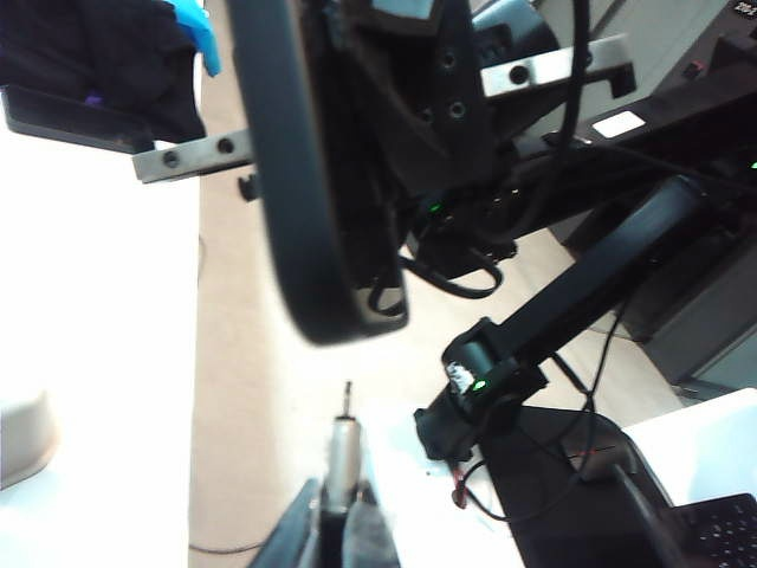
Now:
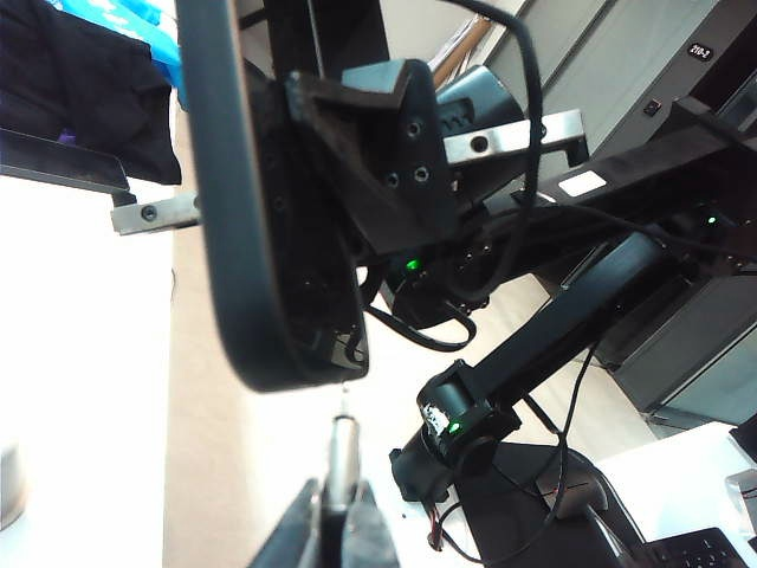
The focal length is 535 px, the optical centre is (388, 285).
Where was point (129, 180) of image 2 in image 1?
[156, 142]
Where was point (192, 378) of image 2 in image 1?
[221, 345]
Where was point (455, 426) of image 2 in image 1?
[480, 384]
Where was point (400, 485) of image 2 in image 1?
[424, 444]
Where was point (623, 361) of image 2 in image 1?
[655, 333]
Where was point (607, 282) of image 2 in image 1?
[640, 234]
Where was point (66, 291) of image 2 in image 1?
[96, 249]
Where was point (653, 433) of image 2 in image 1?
[684, 405]
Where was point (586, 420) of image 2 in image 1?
[613, 392]
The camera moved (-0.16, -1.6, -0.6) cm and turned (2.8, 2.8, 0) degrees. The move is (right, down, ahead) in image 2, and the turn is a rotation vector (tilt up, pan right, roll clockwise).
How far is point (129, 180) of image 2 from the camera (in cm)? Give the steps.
In image 1: (156, 142)
Lens distortion: small
Corrected for the turn = (156, 142) rotated by (-2.8, -2.8, 0) degrees = (127, 167)
Disparity in y = 167 - 180 = -13 px
Pixels from centre = 167 - 285 = -118 px
Depth = (focal length * move down - pixels from centre * move ahead) / disparity = (535 * (-1.6) - (-118) * (-0.6)) / (-13) = (-856 - 70.8) / (-13) = -926.8 / (-13) = 71.3 cm
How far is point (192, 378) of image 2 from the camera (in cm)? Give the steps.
In image 1: (221, 345)
Lens distortion: small
Corrected for the turn = (221, 345) rotated by (-2.8, -2.8, 0) degrees = (191, 373)
Disparity in y = 373 - 378 = -5 px, too small to triangulate
Depth ≈ 162.6 cm
